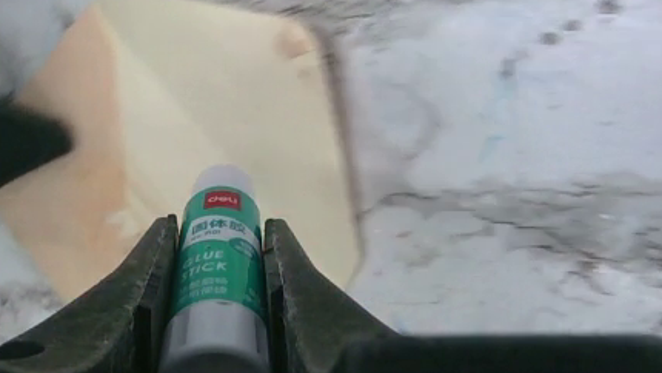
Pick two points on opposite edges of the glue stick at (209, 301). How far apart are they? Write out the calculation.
True size: about 1.7 cm
Opposite edges: (171, 301), (264, 301)
Apparent size = 264 - 171 = 93 px
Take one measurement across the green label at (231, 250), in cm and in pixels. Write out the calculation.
True size: about 1.7 cm
Opposite edges: (180, 250), (260, 251)
Apparent size = sqrt((260 - 180)^2 + (251 - 250)^2) = 80 px
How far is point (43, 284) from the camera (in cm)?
29.4
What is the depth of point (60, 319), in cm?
8.7
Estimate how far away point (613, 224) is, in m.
0.20
